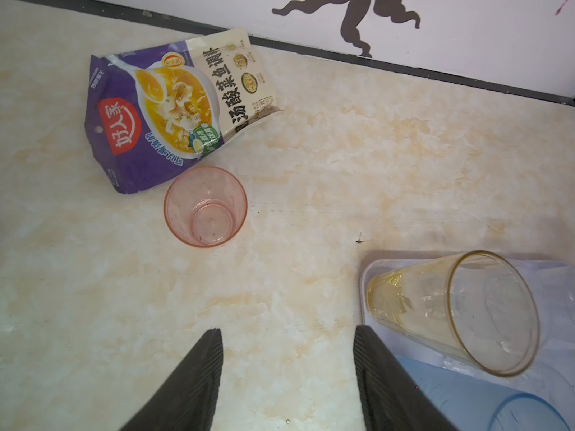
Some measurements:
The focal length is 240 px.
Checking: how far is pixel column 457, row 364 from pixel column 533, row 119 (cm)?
Approx. 48.4 cm

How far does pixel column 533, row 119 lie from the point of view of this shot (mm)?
Approx. 479 mm

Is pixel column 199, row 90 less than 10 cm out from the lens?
No

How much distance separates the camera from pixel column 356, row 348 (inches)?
Approx. 3.8 in

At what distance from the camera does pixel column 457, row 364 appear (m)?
Approx. 0.316 m

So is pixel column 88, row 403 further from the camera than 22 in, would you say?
No

